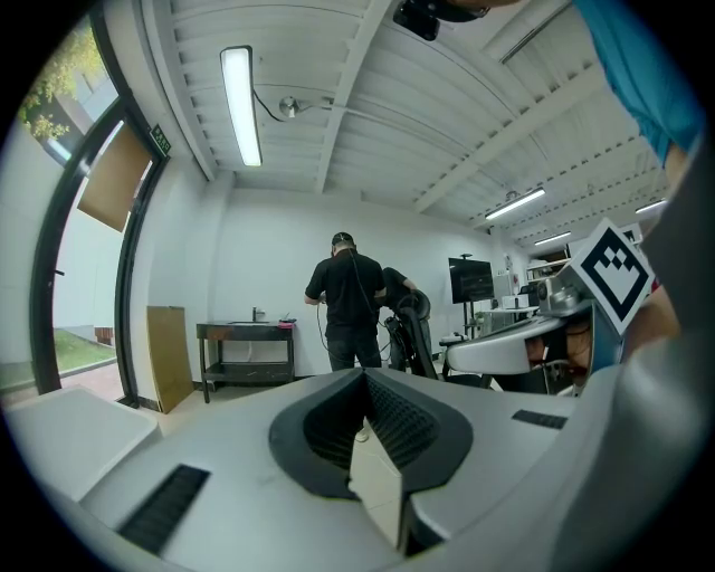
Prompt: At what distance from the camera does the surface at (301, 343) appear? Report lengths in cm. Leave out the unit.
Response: 201.4

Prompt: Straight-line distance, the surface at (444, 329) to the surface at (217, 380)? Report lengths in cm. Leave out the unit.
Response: 333.2

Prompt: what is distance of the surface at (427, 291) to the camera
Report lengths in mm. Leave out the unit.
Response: 2788

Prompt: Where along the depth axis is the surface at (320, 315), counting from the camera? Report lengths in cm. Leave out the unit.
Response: 214.4

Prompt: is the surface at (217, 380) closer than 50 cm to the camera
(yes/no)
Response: No

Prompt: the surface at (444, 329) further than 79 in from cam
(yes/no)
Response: Yes

